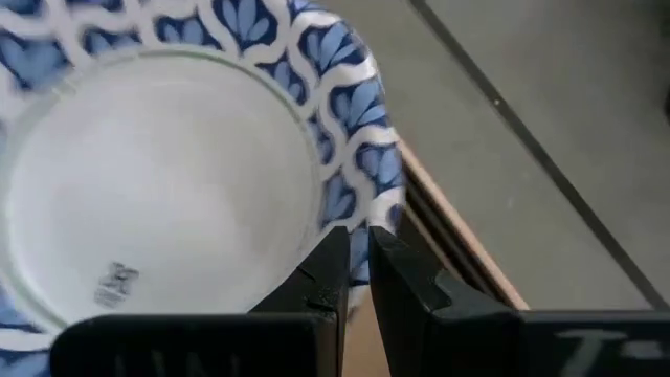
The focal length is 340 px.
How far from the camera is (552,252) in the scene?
4.462 feet

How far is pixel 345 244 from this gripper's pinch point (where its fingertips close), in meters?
0.022

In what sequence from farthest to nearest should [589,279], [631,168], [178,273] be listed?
1. [631,168]
2. [589,279]
3. [178,273]

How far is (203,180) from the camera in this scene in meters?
0.159

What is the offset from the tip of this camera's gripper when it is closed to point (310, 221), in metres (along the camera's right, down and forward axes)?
(-0.021, -0.004, 0.043)

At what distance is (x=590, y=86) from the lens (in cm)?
168.9

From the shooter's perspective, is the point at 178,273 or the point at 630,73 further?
the point at 630,73

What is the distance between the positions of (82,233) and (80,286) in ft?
0.072

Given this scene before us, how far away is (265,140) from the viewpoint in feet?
0.532

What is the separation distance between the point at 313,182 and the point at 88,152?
10.0cm

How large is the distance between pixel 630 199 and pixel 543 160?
460 millimetres

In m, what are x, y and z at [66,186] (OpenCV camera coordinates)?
(-0.115, -0.001, 0.145)

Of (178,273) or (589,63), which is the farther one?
(589,63)

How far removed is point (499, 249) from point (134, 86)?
1.401 meters

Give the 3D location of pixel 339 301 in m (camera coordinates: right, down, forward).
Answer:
(0.001, 0.021, 0.064)

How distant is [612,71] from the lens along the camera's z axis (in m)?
1.756

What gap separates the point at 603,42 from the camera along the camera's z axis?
180.8 cm

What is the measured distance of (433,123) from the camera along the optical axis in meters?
1.424

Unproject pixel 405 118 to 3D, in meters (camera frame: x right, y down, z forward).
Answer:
(0.296, -0.285, 1.402)

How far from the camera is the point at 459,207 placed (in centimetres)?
132.8

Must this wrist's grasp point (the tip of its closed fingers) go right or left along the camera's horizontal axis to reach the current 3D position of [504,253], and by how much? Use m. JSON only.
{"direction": "right", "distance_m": 0.648}

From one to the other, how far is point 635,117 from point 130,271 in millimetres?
2260

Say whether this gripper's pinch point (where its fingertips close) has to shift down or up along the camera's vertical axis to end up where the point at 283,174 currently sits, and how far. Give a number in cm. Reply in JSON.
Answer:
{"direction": "up", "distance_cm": 2.5}

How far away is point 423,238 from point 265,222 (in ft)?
0.807

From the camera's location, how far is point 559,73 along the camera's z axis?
1.672 meters

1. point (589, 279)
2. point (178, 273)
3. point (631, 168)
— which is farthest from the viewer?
point (631, 168)

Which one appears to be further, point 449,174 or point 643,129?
point 643,129
